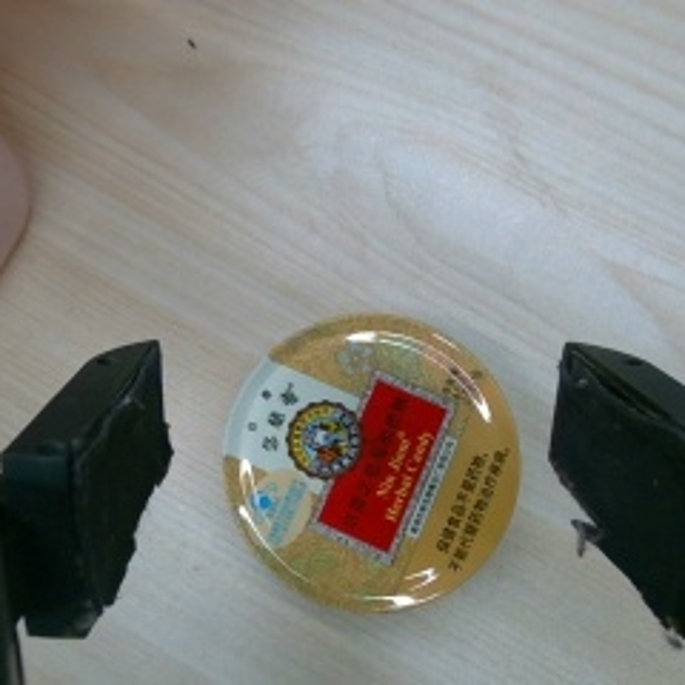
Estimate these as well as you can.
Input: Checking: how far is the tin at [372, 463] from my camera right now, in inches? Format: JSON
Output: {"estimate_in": 5.7}
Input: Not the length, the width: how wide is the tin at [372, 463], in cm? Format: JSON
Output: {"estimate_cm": 6.8}
